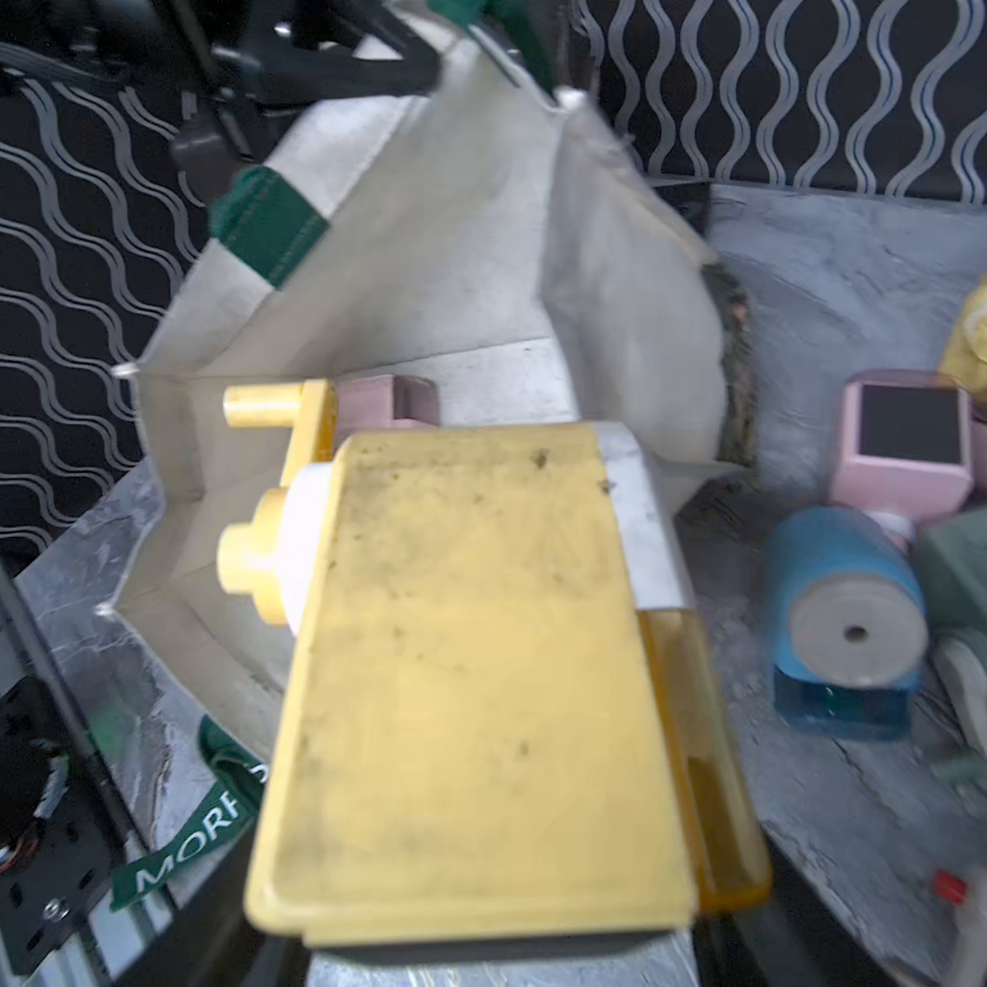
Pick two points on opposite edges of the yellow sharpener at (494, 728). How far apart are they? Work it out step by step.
Actual size ≈ 7.0 cm
Endpoints: (471, 429), (511, 940)
Apparent size = √((511 - 471)² + (940 - 429)²) = 513 px
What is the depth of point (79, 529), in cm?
54.9
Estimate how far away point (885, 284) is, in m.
0.44
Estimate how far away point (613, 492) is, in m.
0.09
